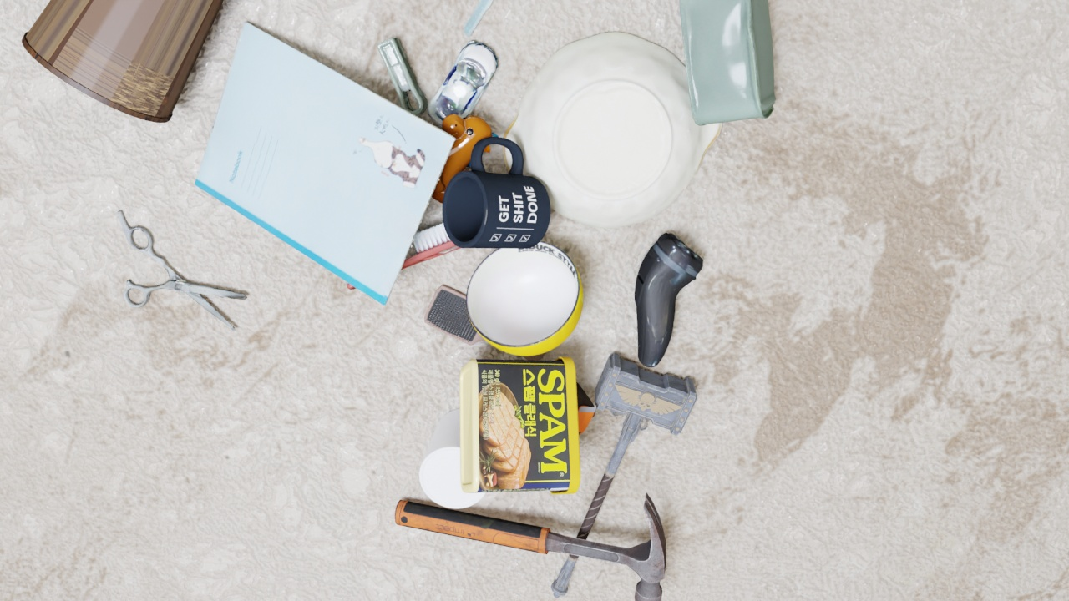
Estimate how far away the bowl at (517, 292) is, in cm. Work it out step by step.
Opposite edges: (466, 299), (583, 299)
True size across the view ≈ 11.9 cm
Size in pixels = 583 - 466 = 117 px
Focal length ≈ 770 px
Distance = focal length · true size / size in pixels = 770 · 11.9 / 117 = 78.3 cm
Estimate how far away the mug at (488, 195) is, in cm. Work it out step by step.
Opposite edges: (496, 136), (496, 248)
True size across the view ≈ 10.7 cm
Size in pixels = 248 - 136 = 112 px
Distance = focal length · true size / size in pixels = 770 · 10.7 / 112 = 73.6 cm
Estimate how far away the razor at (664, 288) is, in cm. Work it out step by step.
Opposite edges: (688, 247), (639, 361)
True size across the view ≈ 12.8 cm
Size in pixels = √((688 - 639)² + (361 - 247)²) = 124 px
Distance = focal length · true size / size in pixels = 770 · 12.8 / 124 = 79.5 cm
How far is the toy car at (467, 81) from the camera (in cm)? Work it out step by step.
Opposite edges: (487, 45), (440, 122)
True size across the view ≈ 8.7 cm
Size in pixels = √((487 - 440)² + (122 - 45)²) = 90 px
Distance = focal length · true size / size in pixels = 770 · 8.7 / 90 = 74.4 cm
